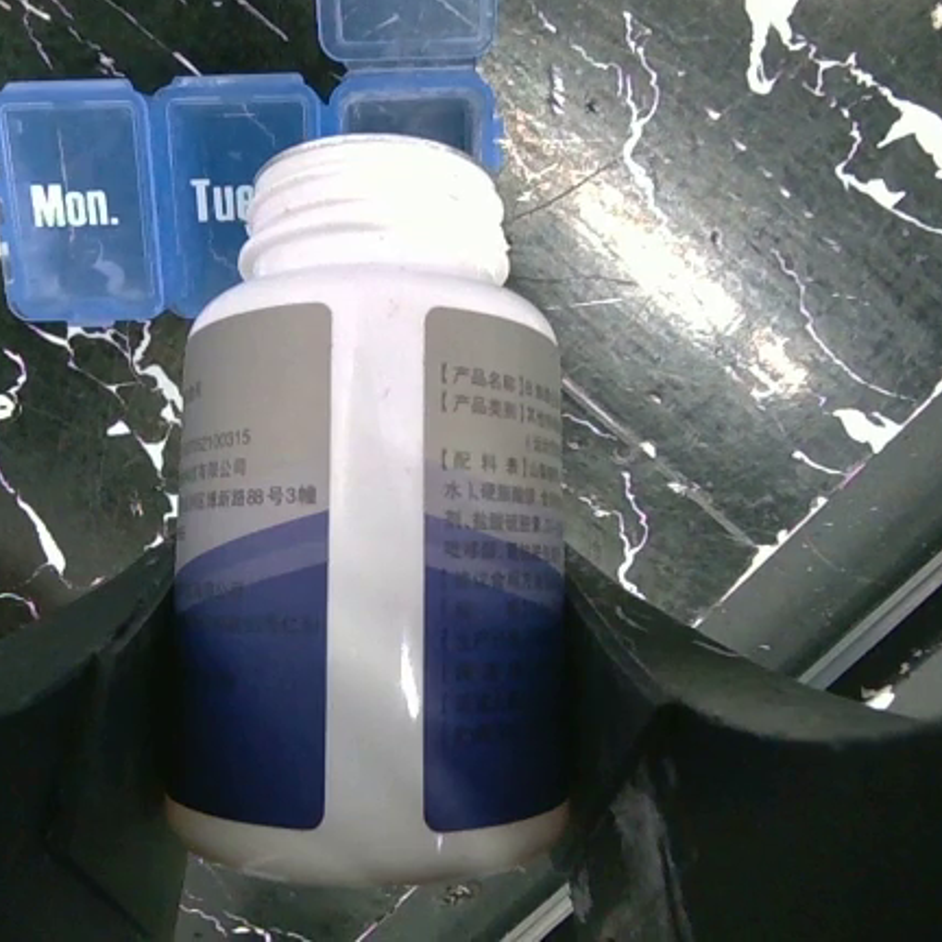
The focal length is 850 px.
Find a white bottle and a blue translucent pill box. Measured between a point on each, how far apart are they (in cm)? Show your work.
White bottle: at (369, 605), depth ≈ 8.8 cm
Blue translucent pill box: at (118, 184), depth ≈ 14.1 cm
Offset across the image ≈ 7.3 cm
Depth offset = 14.1 - 8.8 = 5.3 cm
Distance = sqrt(offset across the image^2 + depth offset^2) = sqrt(7.3^2 + 5.3^2) = 9.0 cm
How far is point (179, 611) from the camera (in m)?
0.100
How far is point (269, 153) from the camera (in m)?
0.140
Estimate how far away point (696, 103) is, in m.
0.155
